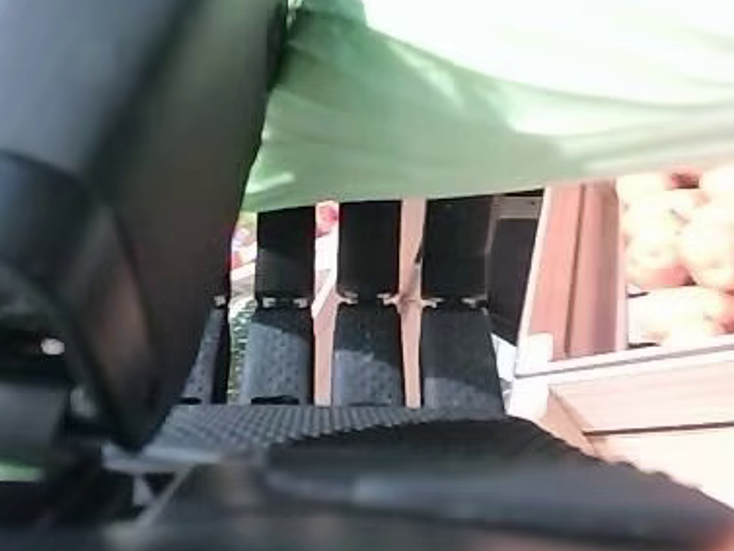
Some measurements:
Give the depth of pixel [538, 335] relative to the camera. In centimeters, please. 39.3
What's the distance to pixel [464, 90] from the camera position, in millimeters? 100
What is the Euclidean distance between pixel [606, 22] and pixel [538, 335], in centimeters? 31.7
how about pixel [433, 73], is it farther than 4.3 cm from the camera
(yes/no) Yes.
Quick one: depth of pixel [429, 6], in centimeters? 9.9
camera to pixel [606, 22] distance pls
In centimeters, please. 9.4
